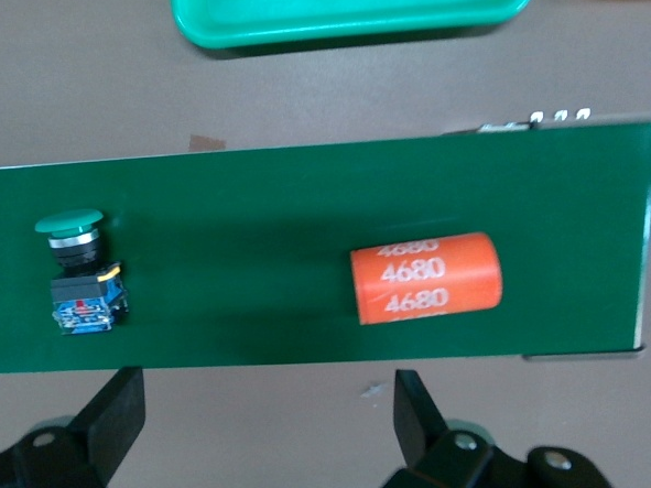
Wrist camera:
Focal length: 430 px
Q: Please tell me the depth of the green-capped button at [67, 224] as seen from the camera. Roughly is fine.
A: 27cm.
Q: What is the lateral distance, with direction, from the gripper tips to the green-capped button at [67, 224]? Roughly is fine.
A: 14cm left.
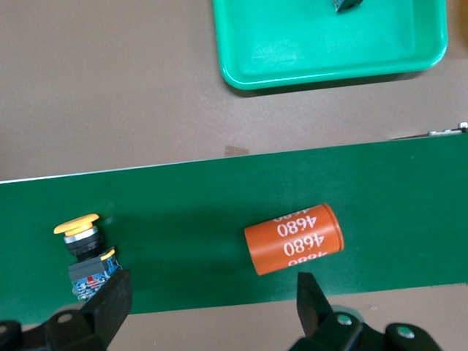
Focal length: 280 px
Q: Please tell me the depth of the yellow-capped button at [74, 227] as seen from the camera. Roughly is fine.
A: 27cm.
Q: What is the lateral distance, with direction, from the gripper tips to the yellow-capped button at [74, 227]? Roughly is fine.
A: 14cm left.
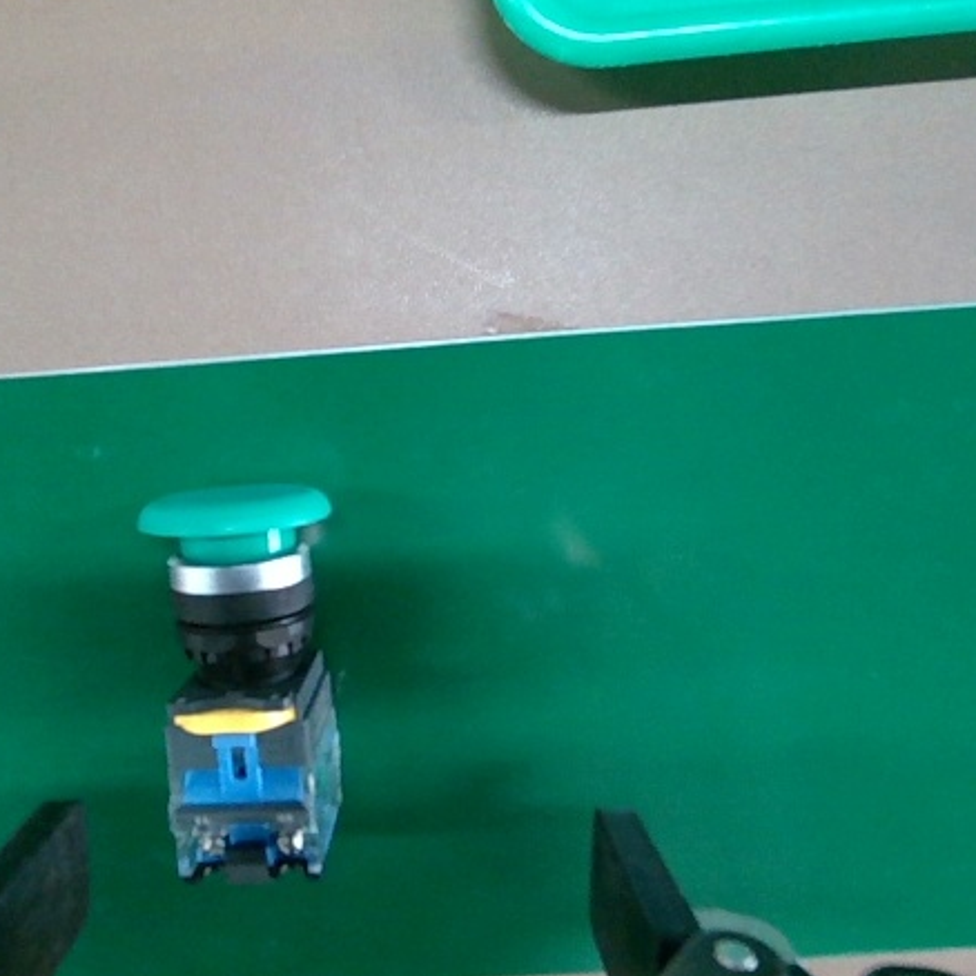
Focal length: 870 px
Q: Please tell me the depth of the green-capped button at [248, 522] as seen from the camera. Roughly is fine.
A: 17cm.
Q: What is the lateral distance, with direction, from the gripper tips to the green-capped button at [248, 522]? Roughly is fine.
A: 2cm left.
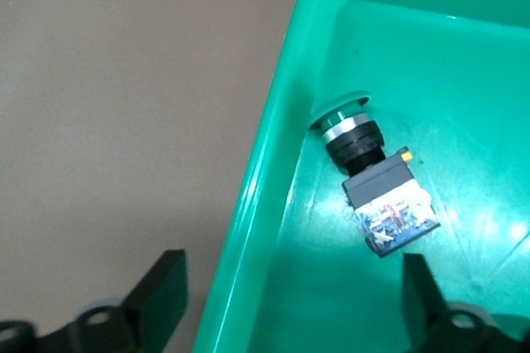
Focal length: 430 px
Q: Please tell me the depth of the green tray at [527, 88] as seen from the camera. Roughly is fine.
A: 24cm.
Q: What is the lateral distance, with direction, from the gripper tips to the green tray at [527, 88]? Roughly is fine.
A: 12cm right.
